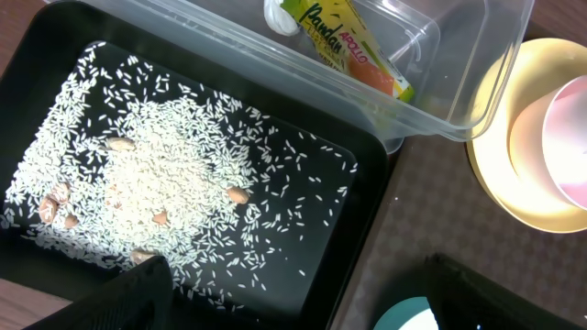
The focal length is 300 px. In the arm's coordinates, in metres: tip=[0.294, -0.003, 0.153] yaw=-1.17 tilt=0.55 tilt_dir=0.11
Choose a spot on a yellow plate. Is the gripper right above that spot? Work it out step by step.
Yellow plate: at (551, 60)
Spot straight below the gripper: (261, 217)
Gap right in the picture ≈ 0.279 m
Gap up in the picture ≈ 0.152 m
Picture right, in the arm's axes = (cos(yaw), sin(yaw)) = (cos(-1.17), sin(-1.17)) = (0.390, -0.921)
Picture up, in the arm's axes = (-sin(yaw), cos(yaw)) = (0.921, 0.390)
Move = gap right × picture right + gap up × picture up = 0.279 × (0.390, -0.921) + 0.152 × (0.921, 0.390) = (0.249, -0.198) m
New position = tip + move = (0.294, -0.003) + (0.249, -0.198) = (0.543, -0.201) m
Distance to move = √(0.249² + (-0.198)²) = 0.318 m
Lined up (within 0.02 m)? 0.318 ≥ 0.02, so no
